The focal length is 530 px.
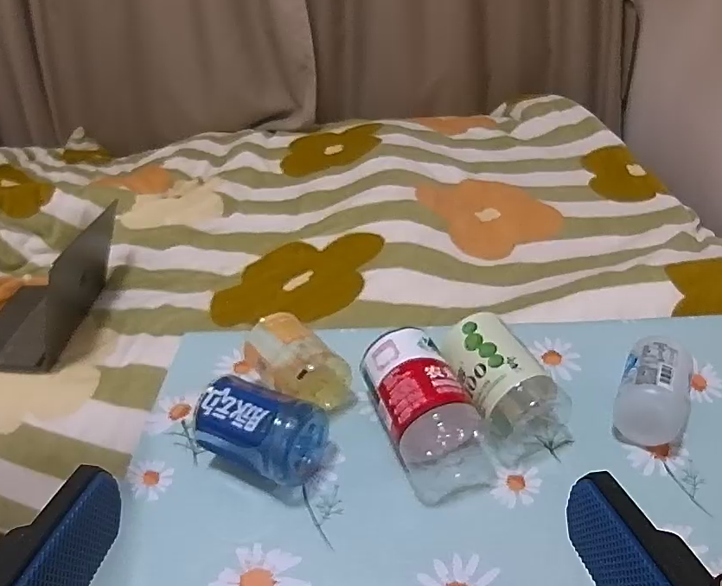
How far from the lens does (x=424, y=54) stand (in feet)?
4.897

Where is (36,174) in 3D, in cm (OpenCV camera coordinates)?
(-89.0, -34.1, 125.0)

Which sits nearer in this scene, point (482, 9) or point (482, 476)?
point (482, 476)

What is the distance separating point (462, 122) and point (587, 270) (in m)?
0.785

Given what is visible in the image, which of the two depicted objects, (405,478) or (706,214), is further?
(706,214)

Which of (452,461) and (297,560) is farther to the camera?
(452,461)

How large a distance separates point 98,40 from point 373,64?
0.873 meters

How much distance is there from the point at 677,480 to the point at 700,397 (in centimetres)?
10.3

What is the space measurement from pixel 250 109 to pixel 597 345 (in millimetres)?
1308

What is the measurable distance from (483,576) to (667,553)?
0.911 feet

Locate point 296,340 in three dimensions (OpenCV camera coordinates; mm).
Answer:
(-52, 38, 428)

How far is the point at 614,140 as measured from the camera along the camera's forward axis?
121.4 cm

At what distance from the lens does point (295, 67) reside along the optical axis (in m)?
1.373

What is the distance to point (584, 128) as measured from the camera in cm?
128.2

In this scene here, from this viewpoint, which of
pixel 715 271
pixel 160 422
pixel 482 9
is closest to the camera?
pixel 160 422

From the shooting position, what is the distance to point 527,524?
0.339m

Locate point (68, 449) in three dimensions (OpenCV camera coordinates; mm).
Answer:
(-431, 226, 676)

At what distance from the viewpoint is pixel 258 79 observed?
1.453 m

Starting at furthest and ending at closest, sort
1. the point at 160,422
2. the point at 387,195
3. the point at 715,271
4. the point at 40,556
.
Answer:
the point at 387,195 → the point at 715,271 → the point at 160,422 → the point at 40,556

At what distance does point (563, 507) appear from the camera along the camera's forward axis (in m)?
0.346

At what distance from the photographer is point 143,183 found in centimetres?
120.9

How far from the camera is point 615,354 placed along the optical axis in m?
0.464

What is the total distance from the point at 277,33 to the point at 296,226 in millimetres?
639
